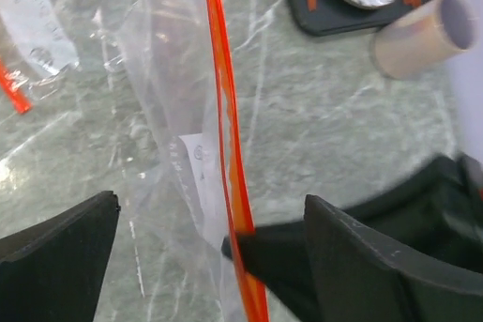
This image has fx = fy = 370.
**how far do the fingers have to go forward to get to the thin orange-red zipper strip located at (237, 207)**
Something like 2.5 centimetres.

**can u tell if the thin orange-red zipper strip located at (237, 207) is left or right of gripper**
Going by the photo, right.

